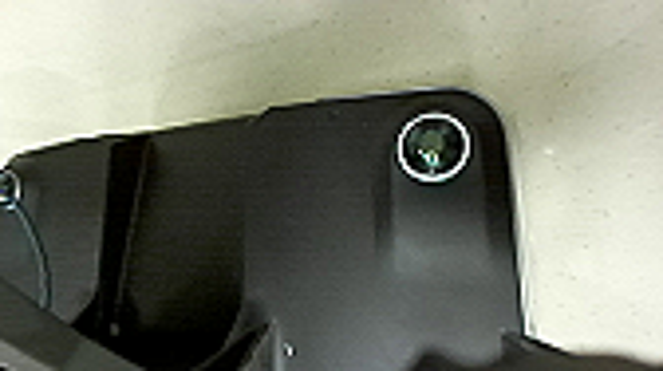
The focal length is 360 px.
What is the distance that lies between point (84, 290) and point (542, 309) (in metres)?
0.562

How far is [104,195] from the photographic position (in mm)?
412

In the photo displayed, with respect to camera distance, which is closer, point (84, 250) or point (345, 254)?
point (345, 254)

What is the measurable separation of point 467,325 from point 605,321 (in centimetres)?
31.5

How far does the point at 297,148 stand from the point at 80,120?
76.1 cm

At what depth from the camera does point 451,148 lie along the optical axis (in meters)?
0.269

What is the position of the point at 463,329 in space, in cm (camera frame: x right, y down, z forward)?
(9.7, 10.5, 26.0)

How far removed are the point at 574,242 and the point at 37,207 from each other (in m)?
0.689

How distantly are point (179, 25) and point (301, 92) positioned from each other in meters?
0.323

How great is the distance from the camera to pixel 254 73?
664 mm

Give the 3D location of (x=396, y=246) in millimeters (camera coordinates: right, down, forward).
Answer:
(52, 48, 281)

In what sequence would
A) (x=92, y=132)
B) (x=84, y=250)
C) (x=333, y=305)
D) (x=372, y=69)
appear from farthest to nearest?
1. (x=92, y=132)
2. (x=372, y=69)
3. (x=84, y=250)
4. (x=333, y=305)

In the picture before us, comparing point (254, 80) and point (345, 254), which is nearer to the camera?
point (345, 254)

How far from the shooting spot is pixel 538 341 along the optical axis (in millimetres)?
119

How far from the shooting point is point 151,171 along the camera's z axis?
0.445 metres

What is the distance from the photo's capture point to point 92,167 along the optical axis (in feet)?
1.396

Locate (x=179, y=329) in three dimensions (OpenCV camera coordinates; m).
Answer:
(-0.161, 0.153, 0.378)

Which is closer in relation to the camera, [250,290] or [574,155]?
[250,290]

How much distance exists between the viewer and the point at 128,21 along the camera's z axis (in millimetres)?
781

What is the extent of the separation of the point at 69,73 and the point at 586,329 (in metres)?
1.121

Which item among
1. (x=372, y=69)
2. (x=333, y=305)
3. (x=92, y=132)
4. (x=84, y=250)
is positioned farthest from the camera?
(x=92, y=132)

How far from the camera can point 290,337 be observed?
30.1 centimetres

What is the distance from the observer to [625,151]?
17.60 inches
